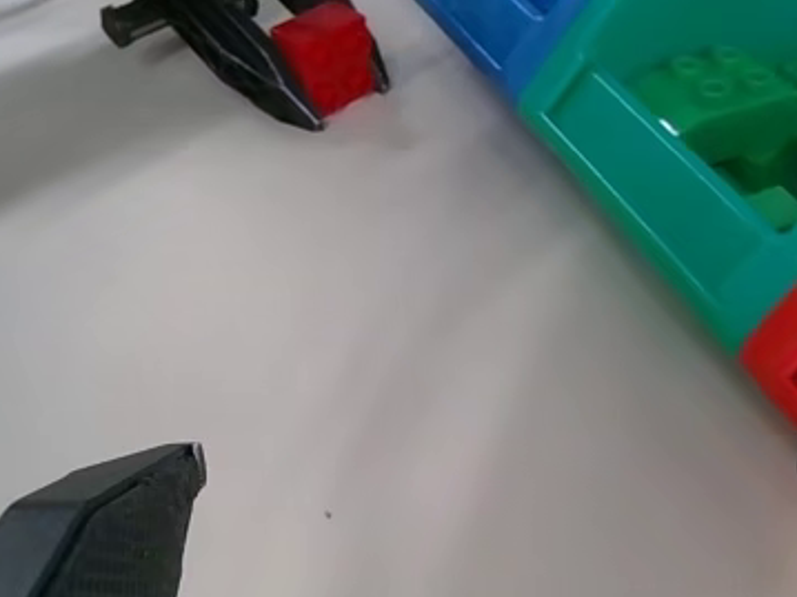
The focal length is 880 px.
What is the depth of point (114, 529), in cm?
7.7
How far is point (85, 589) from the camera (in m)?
0.071
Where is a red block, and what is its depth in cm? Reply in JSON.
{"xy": [327, 45], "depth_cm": 31.5}
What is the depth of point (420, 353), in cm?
26.2
